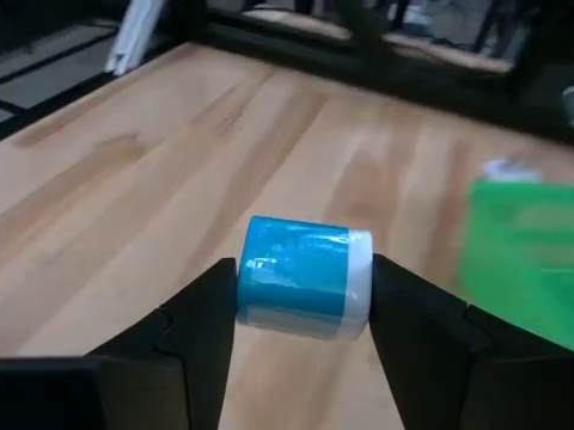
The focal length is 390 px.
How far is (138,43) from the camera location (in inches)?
14.60

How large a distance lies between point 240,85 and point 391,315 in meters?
0.33

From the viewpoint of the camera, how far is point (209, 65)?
1.318 feet

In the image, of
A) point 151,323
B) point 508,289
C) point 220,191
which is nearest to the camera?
point 151,323

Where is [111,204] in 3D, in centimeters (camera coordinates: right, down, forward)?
(-11.0, -0.6, 24.0)

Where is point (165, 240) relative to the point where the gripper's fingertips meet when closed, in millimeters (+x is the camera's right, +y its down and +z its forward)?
(-77, -4, 114)

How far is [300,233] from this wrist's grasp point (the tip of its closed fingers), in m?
0.01

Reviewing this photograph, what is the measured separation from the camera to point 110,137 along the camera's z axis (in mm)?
290

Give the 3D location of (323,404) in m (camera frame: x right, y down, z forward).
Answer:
(0.015, 0.081, 0.167)

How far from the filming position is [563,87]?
1.106ft

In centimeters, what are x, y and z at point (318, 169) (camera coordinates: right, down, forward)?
(2.3, -3.4, 28.9)

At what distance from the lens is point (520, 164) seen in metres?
0.32

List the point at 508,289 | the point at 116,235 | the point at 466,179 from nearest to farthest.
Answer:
1. the point at 508,289
2. the point at 116,235
3. the point at 466,179

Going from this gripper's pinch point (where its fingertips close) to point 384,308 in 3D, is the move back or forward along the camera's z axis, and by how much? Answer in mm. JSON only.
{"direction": "back", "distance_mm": 19}

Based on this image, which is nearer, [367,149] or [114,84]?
[367,149]

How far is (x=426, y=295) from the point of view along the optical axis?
0.08 metres

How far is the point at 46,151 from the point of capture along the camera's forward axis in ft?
0.89

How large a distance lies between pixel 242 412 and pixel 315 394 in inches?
1.27

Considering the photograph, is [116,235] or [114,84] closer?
[116,235]

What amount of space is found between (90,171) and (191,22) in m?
0.25

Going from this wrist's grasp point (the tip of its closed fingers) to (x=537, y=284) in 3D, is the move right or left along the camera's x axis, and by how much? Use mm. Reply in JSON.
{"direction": "right", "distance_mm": 92}

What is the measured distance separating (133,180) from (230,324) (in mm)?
194

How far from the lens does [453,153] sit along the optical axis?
0.33 meters

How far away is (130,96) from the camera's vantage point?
338mm

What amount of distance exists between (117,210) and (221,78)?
20.1cm

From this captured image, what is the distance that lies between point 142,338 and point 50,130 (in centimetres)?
28.5

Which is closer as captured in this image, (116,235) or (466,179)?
(116,235)
